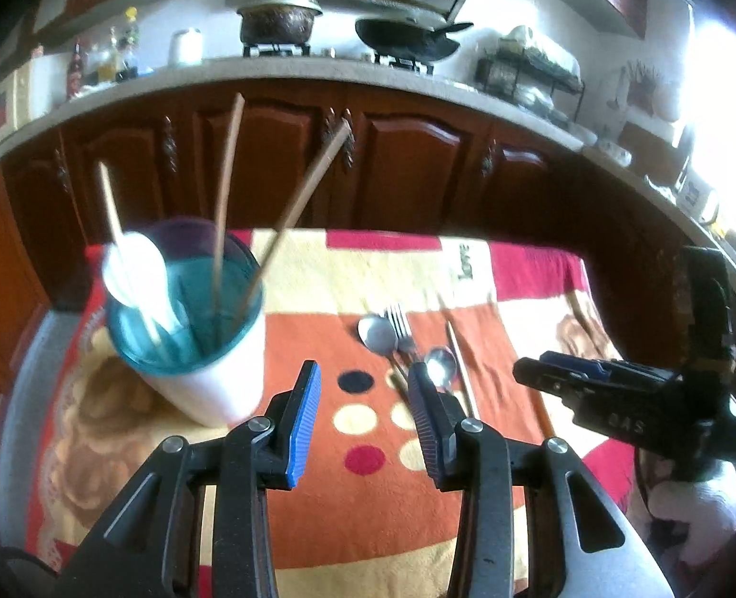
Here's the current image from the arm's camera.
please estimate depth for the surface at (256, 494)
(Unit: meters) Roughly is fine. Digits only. 0.05
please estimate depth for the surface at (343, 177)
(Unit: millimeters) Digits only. 699
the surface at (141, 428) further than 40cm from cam No
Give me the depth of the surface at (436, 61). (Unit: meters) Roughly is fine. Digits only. 0.68
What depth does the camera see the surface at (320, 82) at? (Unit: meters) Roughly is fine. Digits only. 0.51
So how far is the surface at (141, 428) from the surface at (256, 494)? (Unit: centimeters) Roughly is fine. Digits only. 25
